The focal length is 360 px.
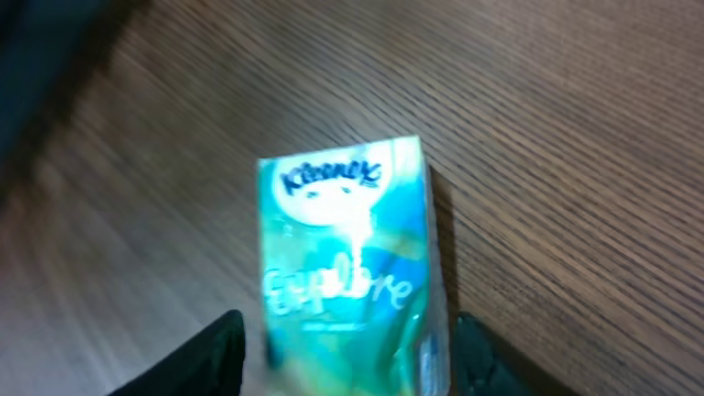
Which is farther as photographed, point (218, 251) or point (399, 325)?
point (218, 251)

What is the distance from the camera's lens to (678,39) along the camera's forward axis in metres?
0.111

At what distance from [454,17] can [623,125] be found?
2.70 inches

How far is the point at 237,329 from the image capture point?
0.089 meters

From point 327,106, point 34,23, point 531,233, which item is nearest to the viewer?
point 531,233

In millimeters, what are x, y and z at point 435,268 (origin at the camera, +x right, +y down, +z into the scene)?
(25, 21, 102)

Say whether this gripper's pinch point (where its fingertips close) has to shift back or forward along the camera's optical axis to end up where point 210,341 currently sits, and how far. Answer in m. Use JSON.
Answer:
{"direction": "back", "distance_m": 0.021}

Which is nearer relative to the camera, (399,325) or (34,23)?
(399,325)

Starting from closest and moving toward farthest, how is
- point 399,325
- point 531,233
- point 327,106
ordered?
point 399,325
point 531,233
point 327,106

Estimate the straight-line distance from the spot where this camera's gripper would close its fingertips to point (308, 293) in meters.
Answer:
0.014

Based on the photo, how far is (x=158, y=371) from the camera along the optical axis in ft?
0.203

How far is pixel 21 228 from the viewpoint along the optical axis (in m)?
0.179

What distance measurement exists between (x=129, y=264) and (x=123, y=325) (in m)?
0.025

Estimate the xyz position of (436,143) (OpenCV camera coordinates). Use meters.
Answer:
(0.031, -0.019, 0.127)

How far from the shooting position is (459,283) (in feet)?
0.381

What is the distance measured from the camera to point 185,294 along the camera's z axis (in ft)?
0.474

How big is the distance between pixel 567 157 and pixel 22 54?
247 mm

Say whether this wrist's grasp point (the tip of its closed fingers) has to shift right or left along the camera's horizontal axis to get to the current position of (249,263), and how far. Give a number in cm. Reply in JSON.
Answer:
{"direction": "left", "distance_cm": 3.9}

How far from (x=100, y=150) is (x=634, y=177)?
0.219 meters

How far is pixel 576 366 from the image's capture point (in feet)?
0.338

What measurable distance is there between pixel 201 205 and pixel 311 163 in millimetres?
70

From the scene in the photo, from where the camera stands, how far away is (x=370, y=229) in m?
0.095

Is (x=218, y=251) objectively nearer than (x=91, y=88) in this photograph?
Yes

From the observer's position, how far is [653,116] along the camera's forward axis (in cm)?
10.9

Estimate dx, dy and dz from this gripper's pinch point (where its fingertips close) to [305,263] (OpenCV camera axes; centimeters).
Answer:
(-1.2, -1.7, 0.2)

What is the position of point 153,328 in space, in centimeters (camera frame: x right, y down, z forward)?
(-8.1, 5.4, 14.6)

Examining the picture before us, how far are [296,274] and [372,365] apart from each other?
0.100 feet
